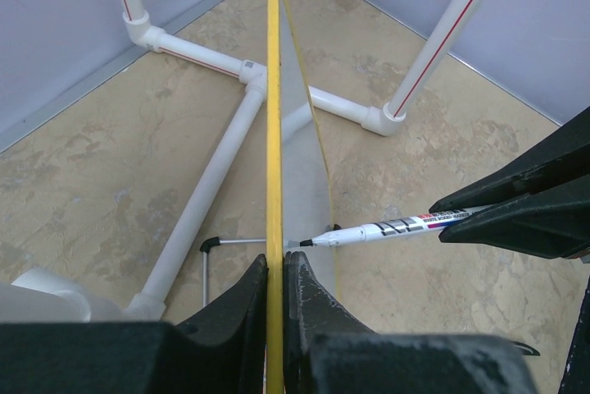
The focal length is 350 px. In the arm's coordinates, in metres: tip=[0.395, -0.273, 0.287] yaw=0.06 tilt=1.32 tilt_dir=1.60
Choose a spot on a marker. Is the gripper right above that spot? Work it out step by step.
Marker: pixel (410, 226)
Where the gripper would land: (259, 333)
Error right in the picture ~ 0.072 m
Error up in the picture ~ 0.029 m
Picture right, in the arm's axes = (cos(yaw), sin(yaw)) = (cos(0.06), sin(0.06)) = (0.998, 0.060)
Picture up, in the arm's axes = (-sin(yaw), cos(yaw)) = (-0.060, 0.998)
Move = error right * picture right + error up * picture up = 0.072 * (0.998, 0.060) + 0.029 * (-0.060, 0.998) = (0.070, 0.033) m
New position = tip + move = (0.395, -0.273) + (0.070, 0.033) = (0.465, -0.240) m
Length of the move = sqrt(0.070**2 + 0.033**2) = 0.077 m
Lined up (within 0.02 m)? 0.077 >= 0.02, so no
